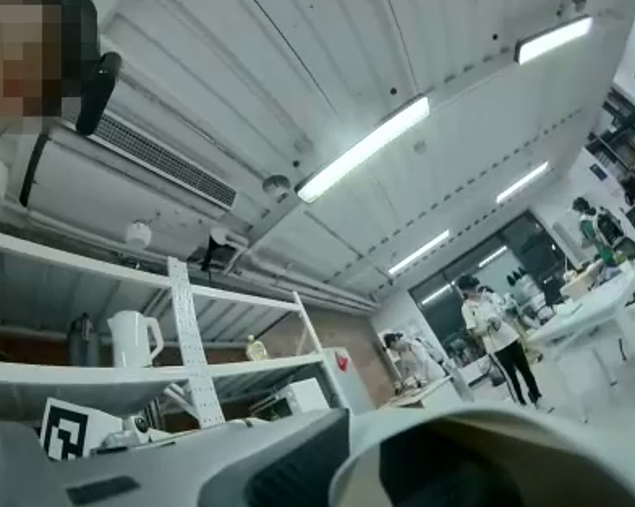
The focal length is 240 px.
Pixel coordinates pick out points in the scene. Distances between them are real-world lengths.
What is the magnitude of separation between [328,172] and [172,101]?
1.151m

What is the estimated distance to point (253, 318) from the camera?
171.5 cm

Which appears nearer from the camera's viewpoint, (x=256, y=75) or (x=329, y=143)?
(x=256, y=75)

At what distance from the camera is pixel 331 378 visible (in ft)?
5.190

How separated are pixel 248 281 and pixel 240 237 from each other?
0.441 m

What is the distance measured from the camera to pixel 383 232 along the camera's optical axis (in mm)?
3643

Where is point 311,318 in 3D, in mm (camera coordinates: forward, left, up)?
(3449, 97, -928)

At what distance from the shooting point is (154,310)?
120.0cm

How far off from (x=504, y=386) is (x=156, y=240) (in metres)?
4.536

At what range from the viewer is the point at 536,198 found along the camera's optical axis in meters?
4.054

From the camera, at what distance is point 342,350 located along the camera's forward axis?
2098 mm

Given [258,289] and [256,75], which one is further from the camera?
[258,289]

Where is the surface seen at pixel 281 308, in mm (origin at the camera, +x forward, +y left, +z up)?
(1717, 265, -386)

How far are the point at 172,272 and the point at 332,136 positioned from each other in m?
1.651

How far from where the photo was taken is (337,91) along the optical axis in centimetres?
174.0

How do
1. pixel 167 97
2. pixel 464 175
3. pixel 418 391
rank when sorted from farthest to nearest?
pixel 464 175, pixel 418 391, pixel 167 97

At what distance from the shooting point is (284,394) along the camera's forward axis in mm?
1292

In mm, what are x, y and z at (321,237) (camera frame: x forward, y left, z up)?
(3155, -49, 210)

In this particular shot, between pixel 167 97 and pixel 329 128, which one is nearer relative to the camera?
pixel 167 97

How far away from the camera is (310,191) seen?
1.899m

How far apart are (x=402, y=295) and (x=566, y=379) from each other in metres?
3.833

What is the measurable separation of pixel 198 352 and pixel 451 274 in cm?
499.3

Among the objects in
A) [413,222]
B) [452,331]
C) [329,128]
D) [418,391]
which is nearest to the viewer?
[329,128]
